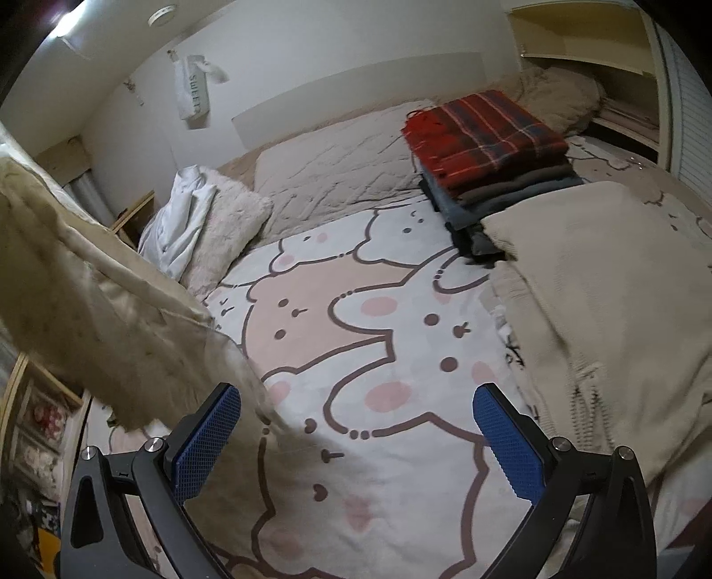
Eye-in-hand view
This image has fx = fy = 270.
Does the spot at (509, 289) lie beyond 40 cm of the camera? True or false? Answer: false
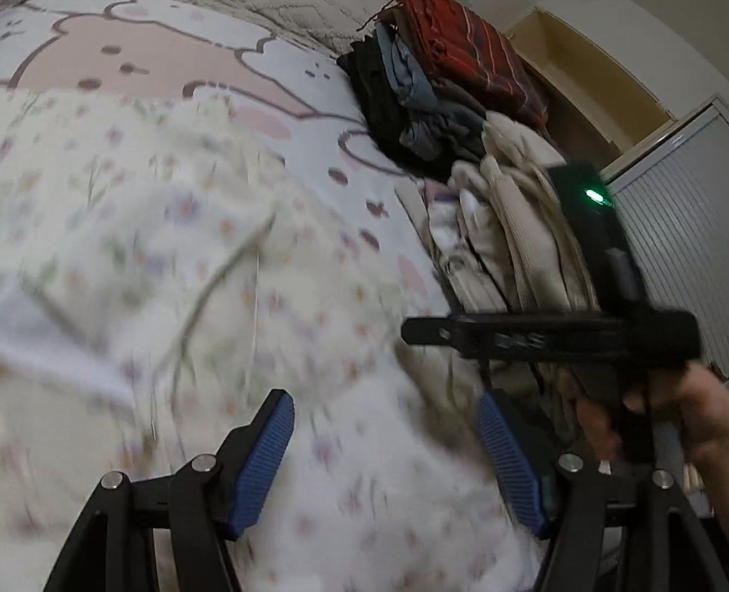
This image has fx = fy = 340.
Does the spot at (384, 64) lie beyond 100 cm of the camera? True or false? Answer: false
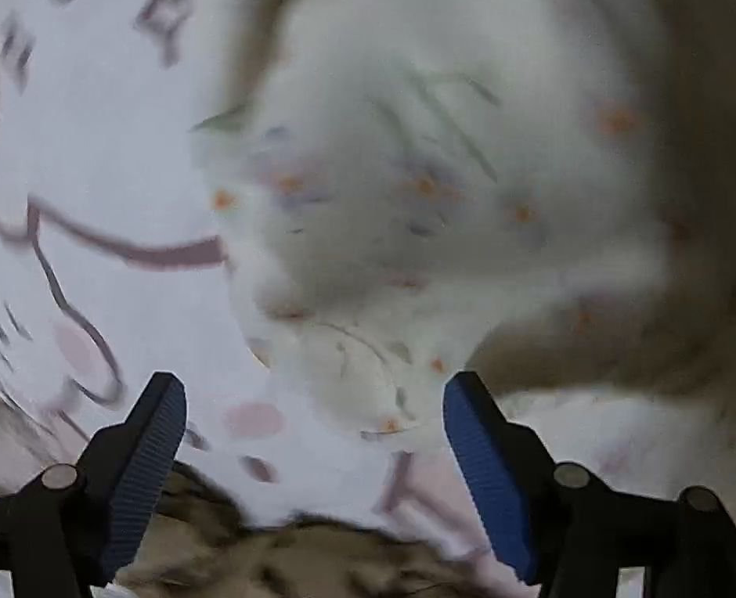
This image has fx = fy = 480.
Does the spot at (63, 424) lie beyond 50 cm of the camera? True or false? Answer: false
